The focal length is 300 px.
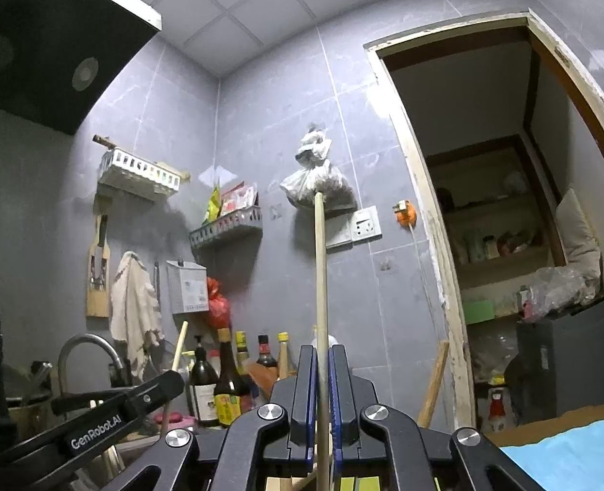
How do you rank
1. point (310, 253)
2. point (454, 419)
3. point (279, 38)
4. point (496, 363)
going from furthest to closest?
point (496, 363) > point (279, 38) > point (310, 253) > point (454, 419)

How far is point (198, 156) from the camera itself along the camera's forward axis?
3.769 ft

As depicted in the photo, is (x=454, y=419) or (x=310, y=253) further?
(x=310, y=253)

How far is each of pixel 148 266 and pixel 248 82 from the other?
968 millimetres

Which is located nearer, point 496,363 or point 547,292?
point 547,292

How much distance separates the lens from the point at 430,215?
73.4 centimetres

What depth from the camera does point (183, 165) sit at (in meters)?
1.064

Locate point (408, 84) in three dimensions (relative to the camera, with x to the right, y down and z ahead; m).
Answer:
(0.549, -0.873, 1.350)

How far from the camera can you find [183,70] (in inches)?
45.99

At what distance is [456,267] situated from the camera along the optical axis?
5.895ft

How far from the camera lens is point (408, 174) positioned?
782 millimetres

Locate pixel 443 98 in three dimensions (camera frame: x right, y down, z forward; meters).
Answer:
(0.798, -0.878, 1.444)

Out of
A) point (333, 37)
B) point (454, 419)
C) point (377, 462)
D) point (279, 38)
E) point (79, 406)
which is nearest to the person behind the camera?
point (377, 462)

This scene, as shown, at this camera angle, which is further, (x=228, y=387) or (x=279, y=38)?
(x=279, y=38)

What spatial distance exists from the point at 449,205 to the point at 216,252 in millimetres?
1607

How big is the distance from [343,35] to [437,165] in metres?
1.295

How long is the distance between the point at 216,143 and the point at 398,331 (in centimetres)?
106.7

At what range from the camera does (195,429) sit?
649 millimetres

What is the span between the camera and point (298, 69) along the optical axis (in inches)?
43.56

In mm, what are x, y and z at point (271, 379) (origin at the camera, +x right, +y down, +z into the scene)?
(-78, 322, 668)

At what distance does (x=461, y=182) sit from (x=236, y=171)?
5.270ft

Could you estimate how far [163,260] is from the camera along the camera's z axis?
87.8 cm

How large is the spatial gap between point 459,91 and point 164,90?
4.959ft
